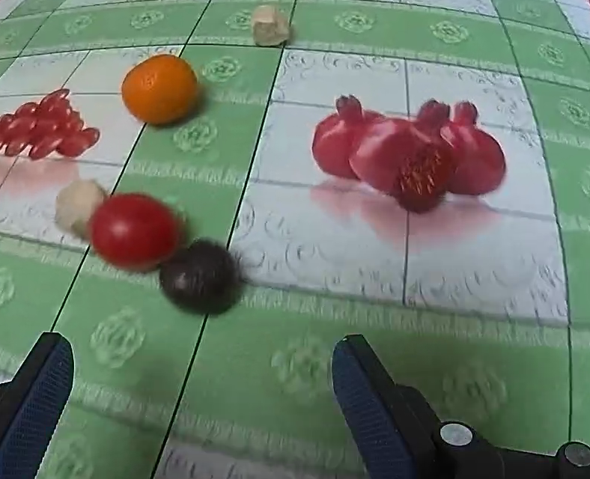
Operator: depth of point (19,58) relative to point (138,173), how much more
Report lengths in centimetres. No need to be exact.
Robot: 7 cm.
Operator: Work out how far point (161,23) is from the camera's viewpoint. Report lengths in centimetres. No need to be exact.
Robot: 27 cm.
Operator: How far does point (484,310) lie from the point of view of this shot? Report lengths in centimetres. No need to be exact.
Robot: 16 cm.
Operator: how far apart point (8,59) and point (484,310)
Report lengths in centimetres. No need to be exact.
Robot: 33 cm.
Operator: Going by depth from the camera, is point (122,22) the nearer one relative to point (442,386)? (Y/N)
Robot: N.
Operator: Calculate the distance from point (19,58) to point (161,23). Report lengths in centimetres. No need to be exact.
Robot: 11 cm.
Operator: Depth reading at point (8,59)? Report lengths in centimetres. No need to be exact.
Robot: 27 cm.
